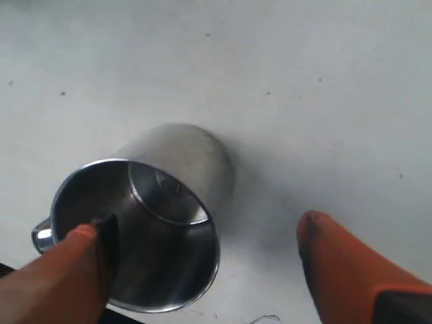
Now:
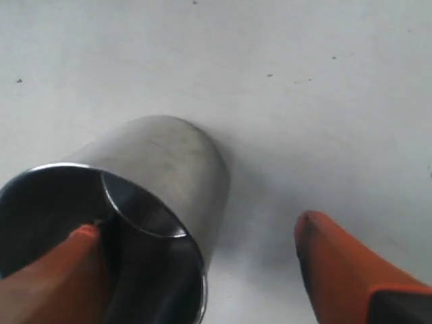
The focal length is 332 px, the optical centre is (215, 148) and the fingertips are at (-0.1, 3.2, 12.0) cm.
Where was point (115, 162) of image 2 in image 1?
[148, 156]
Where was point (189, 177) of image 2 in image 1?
[205, 172]
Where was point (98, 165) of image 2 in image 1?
[135, 158]
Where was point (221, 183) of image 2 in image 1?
[229, 180]
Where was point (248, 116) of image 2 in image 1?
[251, 125]
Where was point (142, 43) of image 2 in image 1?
[166, 63]
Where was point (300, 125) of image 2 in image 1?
[293, 133]
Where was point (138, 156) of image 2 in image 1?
[166, 154]
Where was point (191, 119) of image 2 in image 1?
[205, 127]
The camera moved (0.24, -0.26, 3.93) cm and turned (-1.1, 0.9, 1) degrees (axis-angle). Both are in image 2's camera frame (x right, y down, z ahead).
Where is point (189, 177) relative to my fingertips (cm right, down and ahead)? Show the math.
Same point in image 1: (205, 172)
Lens distortion: small
With the camera's turn undone = (205, 172) rotated by (1.1, -0.9, -1) degrees = (200, 166)
Disparity in x = 200 - 189 = 11 px
Pixels from centre = 200 - 215 = -15 px
Depth = (focal length * move right - pixels from centre * move ahead) / disparity = (332 * 0.24 - (-15) * 3.93) / 11 = (79.68 - (-58.95)) / 11 = 138.63 / 11 = 12.6 cm
Right of the camera = (x - centre x) * depth / focal length = (189 - 215) * 12.6 / 332 = -1.0 cm
Down from the camera = (y - centre y) * depth / focal length = (177 - 148) * 12.6 / 332 = 1.1 cm
From the fingertips = (right, down, depth) - fingertips = (-1.0, 1.1, 12.6) - (-0.1, 3.2, 12.0) = (-0.9, -2.1, 0.6) cm
Between the fingers? maybe
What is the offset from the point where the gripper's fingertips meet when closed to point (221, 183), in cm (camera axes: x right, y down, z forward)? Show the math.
Same point in image 1: (229, 180)
Lens distortion: small
With the camera's turn undone = (229, 180) rotated by (1.1, -0.9, -1) degrees = (224, 173)
Disparity in y = 173 - 183 = -10 px
Pixels from centre = 173 - 148 = 25 px
Depth = (focal length * move down - pixels from centre * move ahead) / disparity = (332 * (-0.26) - 25 * 3.93) / (-10) = (-86.32 - 98.25) / (-10) = -184.57 / (-10) = 18.5 cm
Right of the camera = (x - centre x) * depth / focal length = (221 - 215) * 18.5 / 332 = 0.3 cm
Down from the camera = (y - centre y) * depth / focal length = (183 - 148) * 18.5 / 332 = 2.0 cm
From the fingertips = (right, down, depth) - fingertips = (0.3, 2.0, 18.5) - (-0.1, 3.2, 12.0) = (0.4, -1.2, 6.5) cm
Between the fingers? no
